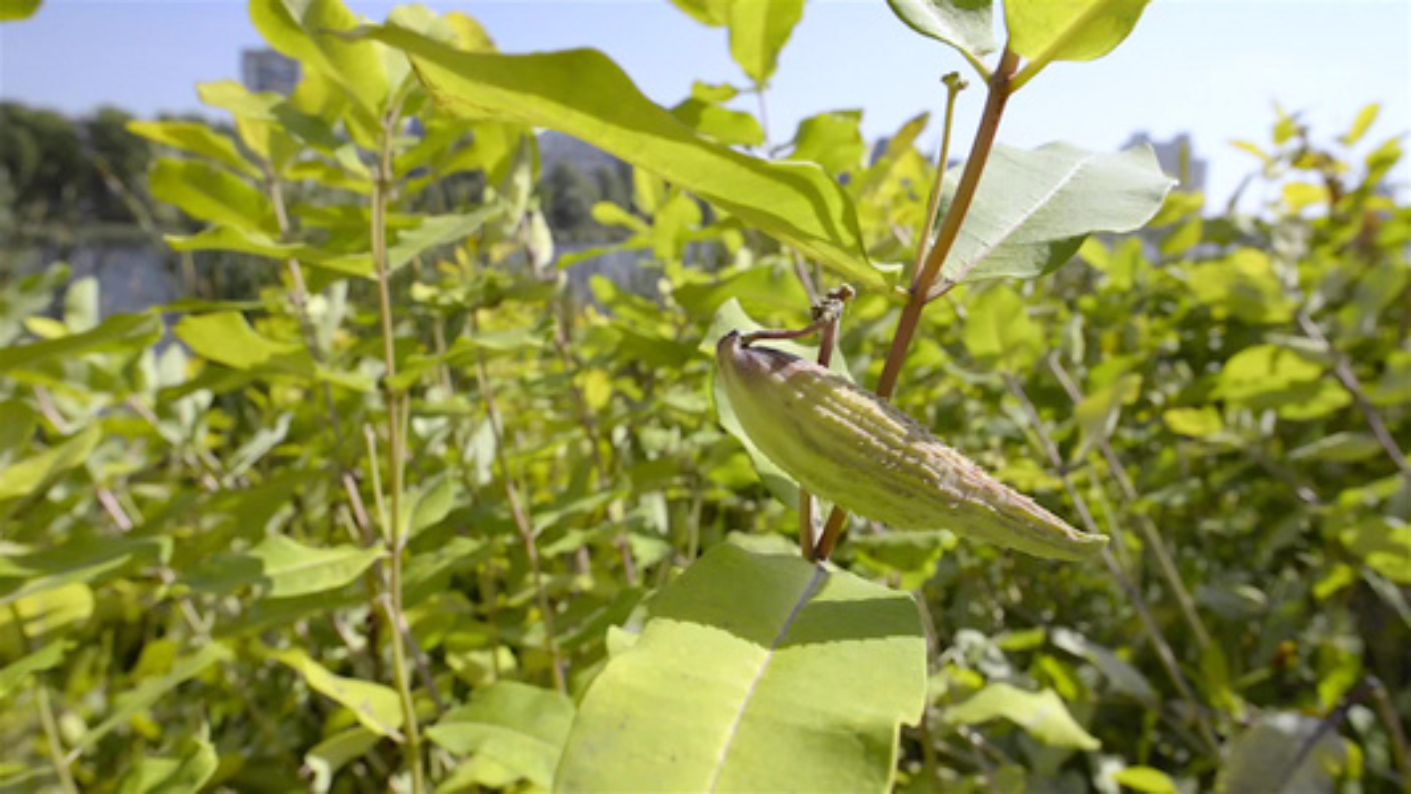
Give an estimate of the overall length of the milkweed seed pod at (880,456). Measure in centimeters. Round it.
9 cm.
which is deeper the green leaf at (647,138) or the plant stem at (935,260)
The plant stem.
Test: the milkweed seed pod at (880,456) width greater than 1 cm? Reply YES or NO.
YES.
